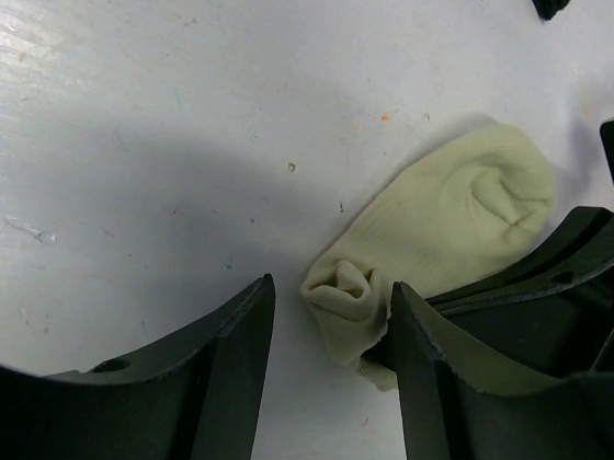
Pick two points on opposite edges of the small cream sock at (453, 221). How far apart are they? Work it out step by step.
Physical size ≈ 12.5 cm
Endpoints: (329, 349), (531, 142)
Apparent size = √((531 - 329)² + (349 - 142)²) = 289 px
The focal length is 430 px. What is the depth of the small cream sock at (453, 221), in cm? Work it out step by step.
Distance from the camera = focal length × physical size / apparent size = 430 × 12.5 / 289 = 18.6 cm
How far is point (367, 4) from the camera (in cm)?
15.2
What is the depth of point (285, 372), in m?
0.167
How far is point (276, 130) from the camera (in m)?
0.144
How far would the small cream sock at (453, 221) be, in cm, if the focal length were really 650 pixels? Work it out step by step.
Distance from the camera = focal length × physical size / apparent size = 650 × 12.5 / 289 = 28.1 cm
